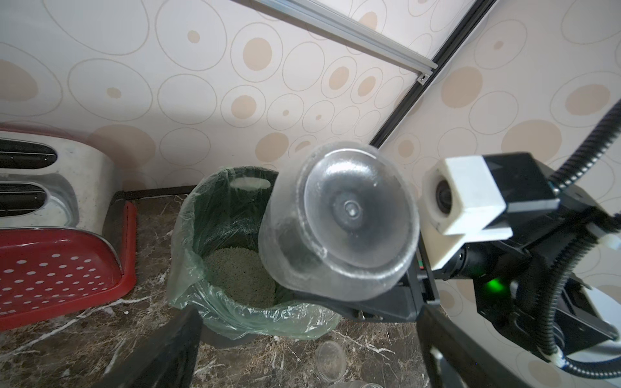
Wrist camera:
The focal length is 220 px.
Prompt: Move the end effector until it points at the jar at x=339, y=221 — how far in each direction, sideways and vertical?
a) 14 mm to the right; 35 mm down
b) 14 mm to the right; 35 mm up
Response: b

Prompt: left/right distance from the fingertips to the red tray at x=60, y=269
a) 295 mm to the left
b) 295 mm to the right
Response: a

Prompt: How far must the jaws travel forward to reach the level of the jar at x=339, y=221? No need to be exact.
Response: 17 mm

